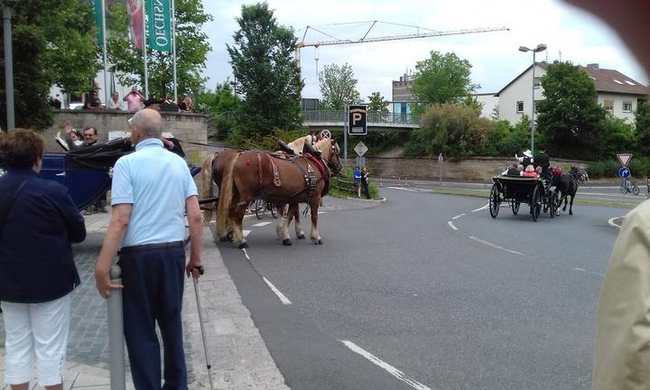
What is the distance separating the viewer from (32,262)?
4.00 metres

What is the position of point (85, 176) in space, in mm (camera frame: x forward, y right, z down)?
(10328, -4118, -318)

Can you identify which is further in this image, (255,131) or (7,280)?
(255,131)

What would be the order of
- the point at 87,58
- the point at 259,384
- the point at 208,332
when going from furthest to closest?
the point at 87,58
the point at 208,332
the point at 259,384

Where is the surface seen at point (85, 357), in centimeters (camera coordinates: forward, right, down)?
(527, -210, 142)

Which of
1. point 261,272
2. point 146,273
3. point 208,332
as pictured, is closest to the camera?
point 146,273

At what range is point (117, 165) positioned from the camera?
405 cm

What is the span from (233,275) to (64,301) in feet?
16.4

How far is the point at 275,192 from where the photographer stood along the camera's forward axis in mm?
12078

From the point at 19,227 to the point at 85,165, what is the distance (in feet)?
21.5

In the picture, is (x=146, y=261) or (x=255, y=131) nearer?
(x=146, y=261)

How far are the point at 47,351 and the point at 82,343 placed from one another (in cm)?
167

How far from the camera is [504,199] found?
20.3 metres

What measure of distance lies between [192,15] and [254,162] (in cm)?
3575

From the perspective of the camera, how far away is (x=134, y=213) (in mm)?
4035

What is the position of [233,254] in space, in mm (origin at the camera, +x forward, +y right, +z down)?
(11164, -1702, 1098)

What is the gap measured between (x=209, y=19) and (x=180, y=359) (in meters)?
44.5

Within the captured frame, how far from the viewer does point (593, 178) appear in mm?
54750

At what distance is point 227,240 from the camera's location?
504 inches

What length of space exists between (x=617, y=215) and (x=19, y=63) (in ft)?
67.7

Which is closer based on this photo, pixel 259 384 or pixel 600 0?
pixel 600 0

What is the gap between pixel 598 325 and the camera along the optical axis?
1214mm

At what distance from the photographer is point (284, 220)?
499 inches
